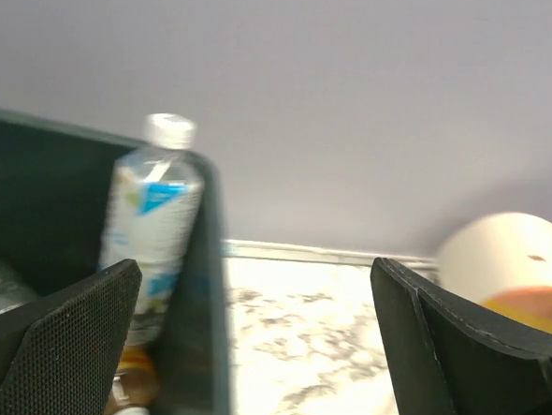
Q: To push the bottle at x=155, y=183 off the farther of the photo's left and right edges, which side of it do I poke, right or left?
A: left
Q: I want a half-size crop that includes the bottle at x=155, y=183. Which half do I discard, right or left?
A: right
Q: To get the white cap at x=169, y=130 out of the picture by the shortest sideways route, do I slide it right or left?
A: left
